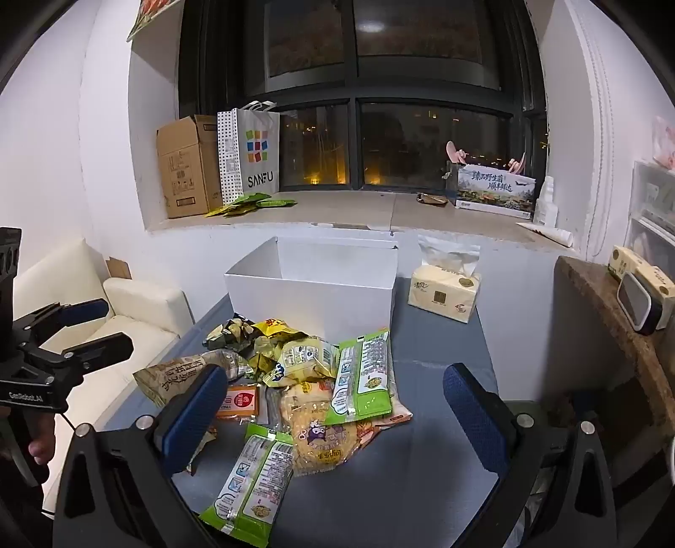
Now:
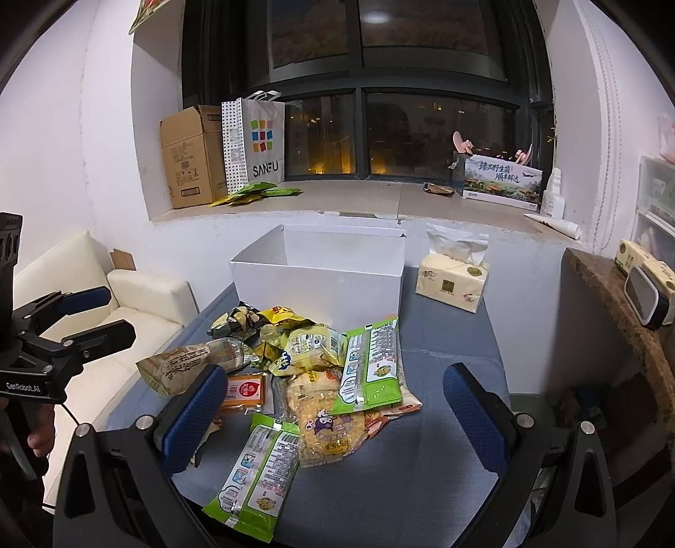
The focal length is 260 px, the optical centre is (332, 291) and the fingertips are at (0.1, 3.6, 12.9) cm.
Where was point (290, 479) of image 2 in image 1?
[284, 488]
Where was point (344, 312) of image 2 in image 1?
[337, 324]
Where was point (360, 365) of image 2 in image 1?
[352, 376]
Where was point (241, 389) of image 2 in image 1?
[236, 400]
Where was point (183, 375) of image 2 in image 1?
[179, 386]
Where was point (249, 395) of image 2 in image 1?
[243, 405]
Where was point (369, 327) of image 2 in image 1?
[361, 339]
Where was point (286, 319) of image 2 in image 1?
[279, 331]
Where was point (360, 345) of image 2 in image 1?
[352, 357]
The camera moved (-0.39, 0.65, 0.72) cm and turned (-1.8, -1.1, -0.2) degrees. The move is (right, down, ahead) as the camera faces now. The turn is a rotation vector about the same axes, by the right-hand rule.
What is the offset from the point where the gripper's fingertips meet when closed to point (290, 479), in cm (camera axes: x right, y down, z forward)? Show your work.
Match in image 1: (284, 488)
Lens distortion: too large to triangulate
Depth by eye ≈ 21.8 cm
Right of the camera ≈ -4.5 cm
Down from the camera ≈ 19.8 cm
Offset = (right, down, depth) - fingertips = (-4.5, 19.8, 21.8) - (0.1, 3.6, 12.9) = (-4.6, 16.2, 8.9) cm
Between the fingers? no
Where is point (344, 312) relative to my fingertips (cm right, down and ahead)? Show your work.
Match in image 1: (337, 324)
Lens distortion: small
Corrected for the turn = (337, 324) rotated by (1.8, 1.1, 0.2) degrees = (342, 316)
Shift in y = 316 - 312 = 4 px, too small to triangulate
Depth by eye ≈ 39.7 cm
Right of the camera = (x - centre x) · depth / focal length = (344 - 332) · 39.7 / 260 = 1.8 cm
Down from the camera = (y - centre y) · depth / focal length = (312 - 291) · 39.7 / 260 = 3.2 cm
Offset = (right, down, depth) - fingertips = (1.8, 3.2, 39.7) - (0.1, 3.6, 12.9) = (1.7, -0.4, 26.8) cm
Between the fingers? no
